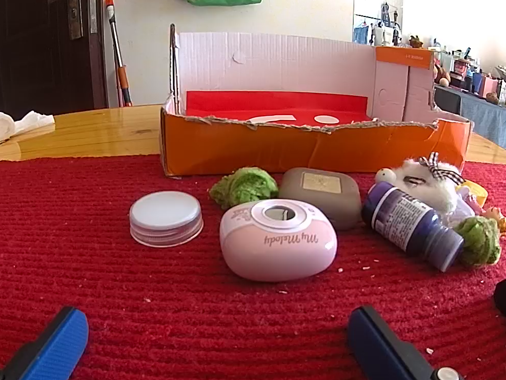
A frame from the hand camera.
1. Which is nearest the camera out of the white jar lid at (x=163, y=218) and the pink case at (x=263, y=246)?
The pink case
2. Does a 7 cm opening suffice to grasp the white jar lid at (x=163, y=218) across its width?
Yes
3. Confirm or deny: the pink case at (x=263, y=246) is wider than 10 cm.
No
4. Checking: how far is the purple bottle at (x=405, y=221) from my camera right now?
Approx. 0.14 m
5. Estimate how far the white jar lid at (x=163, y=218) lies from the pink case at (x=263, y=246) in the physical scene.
Approx. 0.06 m
